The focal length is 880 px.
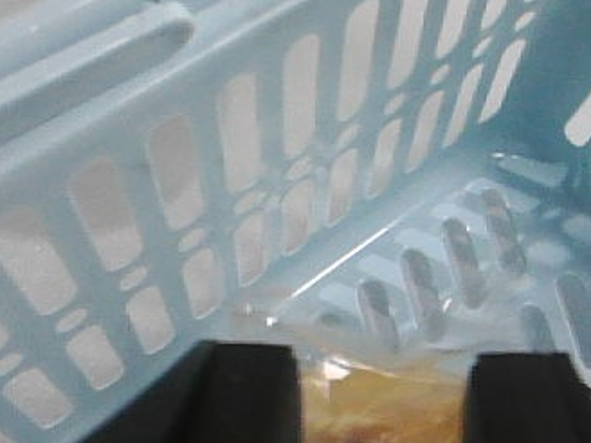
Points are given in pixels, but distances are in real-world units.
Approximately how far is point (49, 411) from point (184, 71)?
0.471 feet

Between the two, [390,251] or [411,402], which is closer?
[411,402]

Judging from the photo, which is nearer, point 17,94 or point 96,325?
point 17,94

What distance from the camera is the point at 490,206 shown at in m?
0.359

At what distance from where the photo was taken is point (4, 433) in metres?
0.276

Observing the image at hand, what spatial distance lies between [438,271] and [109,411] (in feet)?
0.435

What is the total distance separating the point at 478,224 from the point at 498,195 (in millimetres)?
16

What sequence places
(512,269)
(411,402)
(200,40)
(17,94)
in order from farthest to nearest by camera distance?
(512,269)
(411,402)
(200,40)
(17,94)

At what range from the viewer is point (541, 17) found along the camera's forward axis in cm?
29.3

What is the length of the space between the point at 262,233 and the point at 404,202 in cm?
8.3

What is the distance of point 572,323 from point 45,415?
0.637 ft

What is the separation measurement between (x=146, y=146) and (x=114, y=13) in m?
0.038

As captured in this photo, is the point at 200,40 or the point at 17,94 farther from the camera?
the point at 200,40

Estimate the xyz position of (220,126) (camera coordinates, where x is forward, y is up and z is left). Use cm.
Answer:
(21.6, 2.3, 1.8)

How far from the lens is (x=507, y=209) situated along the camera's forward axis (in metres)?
0.359

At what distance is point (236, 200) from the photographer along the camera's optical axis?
25.7 cm

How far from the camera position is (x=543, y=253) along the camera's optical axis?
35.2 cm

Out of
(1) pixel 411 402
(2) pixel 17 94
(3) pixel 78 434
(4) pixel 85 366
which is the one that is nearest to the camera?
(2) pixel 17 94

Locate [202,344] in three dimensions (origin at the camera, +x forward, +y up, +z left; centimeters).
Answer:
(11.8, -1.6, 1.2)

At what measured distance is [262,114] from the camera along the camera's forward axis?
225mm

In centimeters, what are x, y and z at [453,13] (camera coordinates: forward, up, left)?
(25.2, 6.0, -4.6)

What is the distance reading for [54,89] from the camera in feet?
0.561

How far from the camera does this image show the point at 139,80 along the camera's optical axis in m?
0.186
